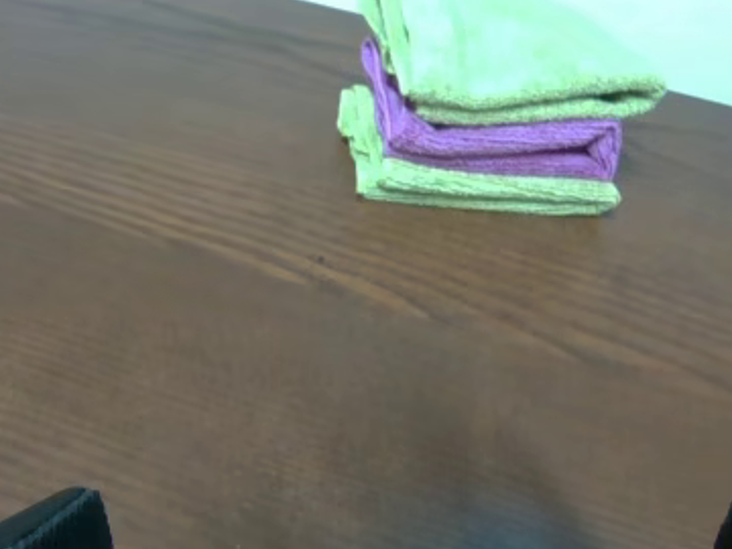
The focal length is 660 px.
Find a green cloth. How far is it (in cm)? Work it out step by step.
Location: (499, 57)
Edges: (364, 16), (646, 110)
Span in pixels = √((646 - 364)² + (110 - 16)²) = 297 px
True span ≈ 16.5 cm
Depth = focal length × true span / span in pixels = 660 × 16.5 / 297 = 36.7 cm
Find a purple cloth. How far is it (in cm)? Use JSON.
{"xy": [568, 149], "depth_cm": 37.9}
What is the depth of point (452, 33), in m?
0.349
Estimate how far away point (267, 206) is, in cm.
37.0
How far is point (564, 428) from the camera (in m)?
0.288
